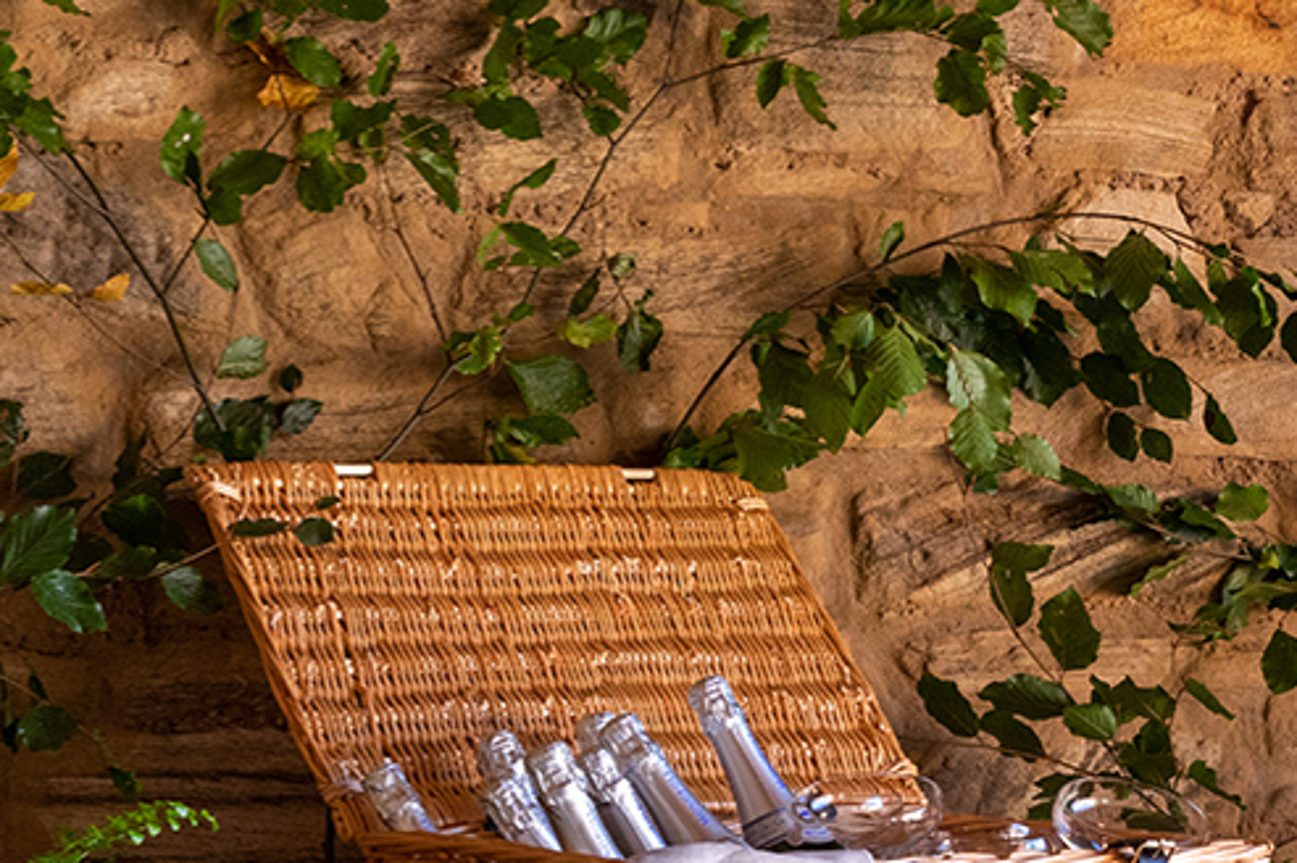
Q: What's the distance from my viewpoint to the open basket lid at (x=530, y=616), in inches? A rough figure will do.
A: Around 86 in
